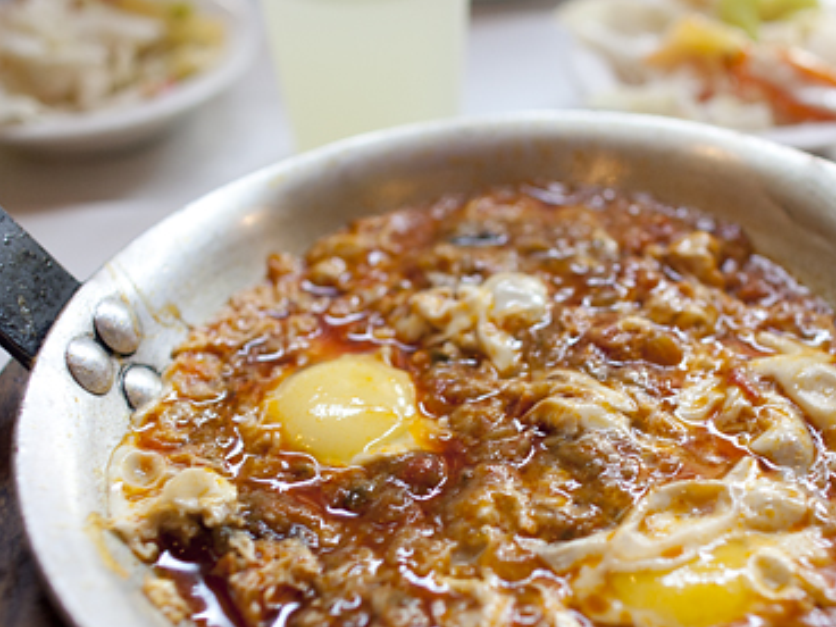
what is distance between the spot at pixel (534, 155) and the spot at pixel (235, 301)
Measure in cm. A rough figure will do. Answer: 9 centimetres
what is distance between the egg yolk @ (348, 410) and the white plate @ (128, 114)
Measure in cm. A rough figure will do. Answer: 18 centimetres
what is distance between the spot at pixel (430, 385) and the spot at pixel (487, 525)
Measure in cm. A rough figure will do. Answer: 5 centimetres
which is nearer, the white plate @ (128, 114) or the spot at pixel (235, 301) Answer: The spot at pixel (235, 301).
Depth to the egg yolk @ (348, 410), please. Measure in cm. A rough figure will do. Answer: About 29 centimetres.
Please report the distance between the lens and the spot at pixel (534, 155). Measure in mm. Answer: It's 345 millimetres away.
